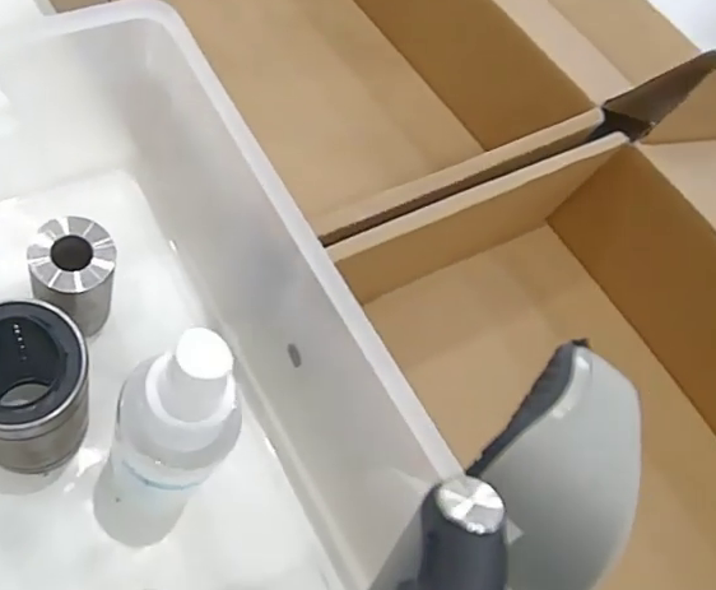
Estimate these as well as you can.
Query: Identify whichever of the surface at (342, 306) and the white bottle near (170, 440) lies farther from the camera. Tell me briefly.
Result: I'd go with the surface at (342, 306).
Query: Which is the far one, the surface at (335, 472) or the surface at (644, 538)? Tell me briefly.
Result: The surface at (644, 538) is more distant.
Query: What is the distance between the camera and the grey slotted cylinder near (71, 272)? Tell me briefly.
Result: Approximately 9.1 inches.
